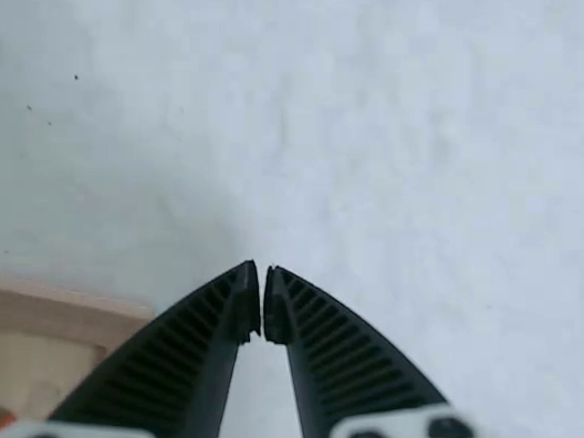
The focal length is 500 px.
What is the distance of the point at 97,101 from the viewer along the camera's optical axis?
0.131 meters

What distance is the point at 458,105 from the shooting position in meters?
0.137

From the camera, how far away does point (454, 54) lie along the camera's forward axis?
0.442 feet

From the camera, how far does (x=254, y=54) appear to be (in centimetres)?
13.2

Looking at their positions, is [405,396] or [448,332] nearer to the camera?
[405,396]

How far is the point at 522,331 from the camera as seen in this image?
14.8cm

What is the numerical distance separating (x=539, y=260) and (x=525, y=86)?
0.049 m

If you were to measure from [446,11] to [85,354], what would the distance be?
5.34 inches

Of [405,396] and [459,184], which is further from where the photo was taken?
[459,184]

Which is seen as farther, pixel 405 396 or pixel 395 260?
pixel 395 260

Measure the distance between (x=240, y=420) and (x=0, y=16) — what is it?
128mm

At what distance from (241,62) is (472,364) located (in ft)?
0.358

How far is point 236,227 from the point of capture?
0.139m

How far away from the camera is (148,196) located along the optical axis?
0.136m

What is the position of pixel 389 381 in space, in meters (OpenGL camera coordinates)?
(0.018, -0.029, -0.090)

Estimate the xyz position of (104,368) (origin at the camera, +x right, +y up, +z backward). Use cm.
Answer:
(-3.5, -2.8, -9.3)

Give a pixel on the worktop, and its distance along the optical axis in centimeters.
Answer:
(367, 81), 13.4 centimeters

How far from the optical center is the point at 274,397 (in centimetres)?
14.7
